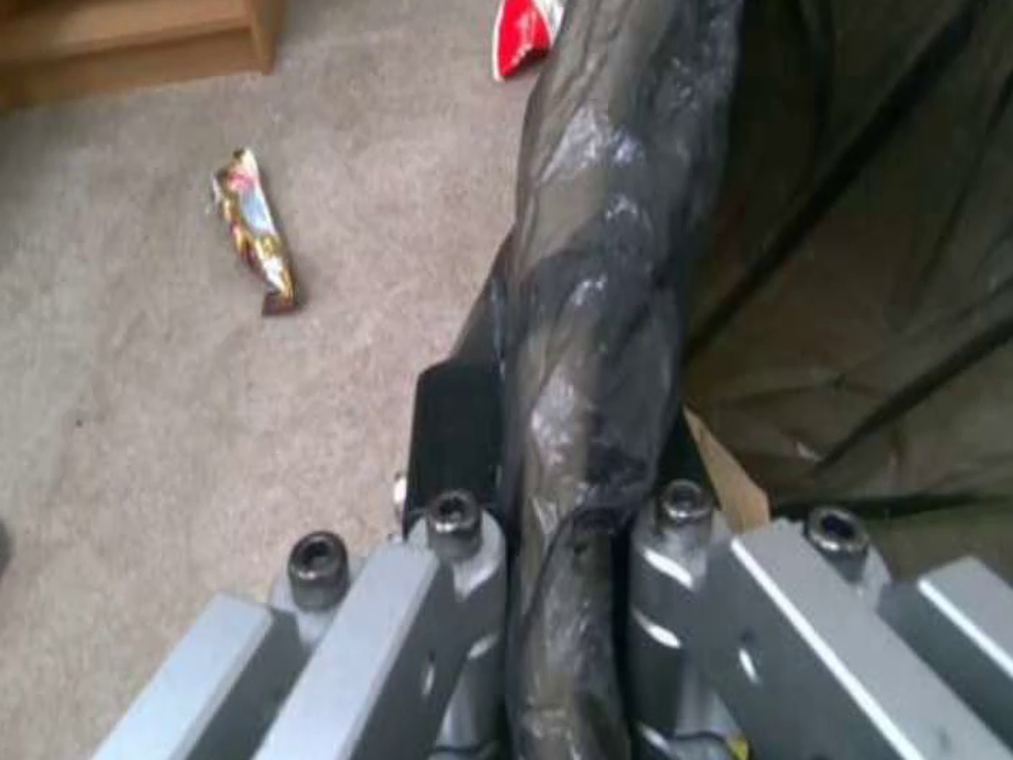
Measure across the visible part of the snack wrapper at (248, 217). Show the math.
True size ≈ 18.0 cm
Opposite edges: (229, 160), (282, 314)
Size in the image = √((282 − 229)² + (314 − 160)²) = 163 px
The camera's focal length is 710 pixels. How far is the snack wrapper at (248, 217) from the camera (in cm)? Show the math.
Depth = focal length × true size ÷ size in the image = 710 × 18.0 ÷ 163 = 78.4 cm
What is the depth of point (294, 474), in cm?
62.7
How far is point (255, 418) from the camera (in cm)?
66.4
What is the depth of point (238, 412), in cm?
67.0
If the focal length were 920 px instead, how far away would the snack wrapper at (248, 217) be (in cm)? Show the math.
Depth = focal length × true size ÷ size in the image = 920 × 18.0 ÷ 163 = 101.6 cm
